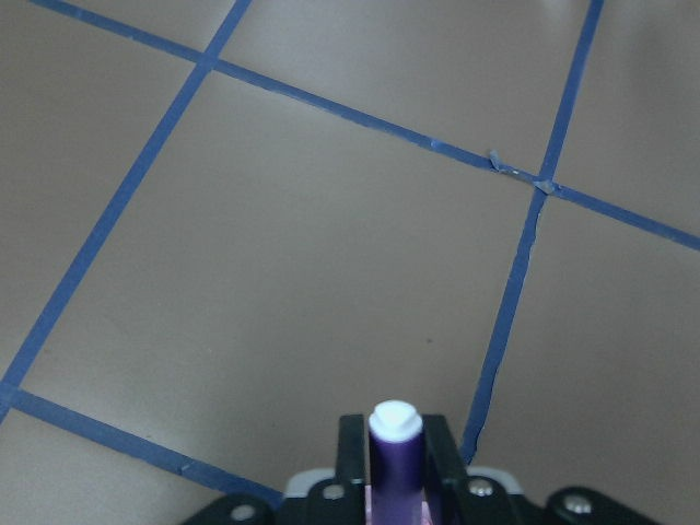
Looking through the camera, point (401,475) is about 142 millimetres away.
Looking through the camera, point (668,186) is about 352 millimetres away.
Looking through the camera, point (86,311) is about 288 millimetres away.
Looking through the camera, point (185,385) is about 279 millimetres away.
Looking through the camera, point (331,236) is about 316 millimetres away.
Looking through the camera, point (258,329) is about 293 millimetres away.
